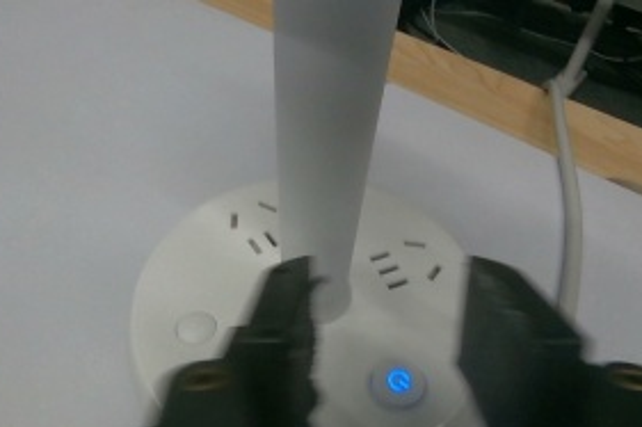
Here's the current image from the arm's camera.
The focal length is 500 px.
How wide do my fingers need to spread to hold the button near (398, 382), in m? Around 0.016 m.
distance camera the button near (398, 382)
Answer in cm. Around 14.5 cm.
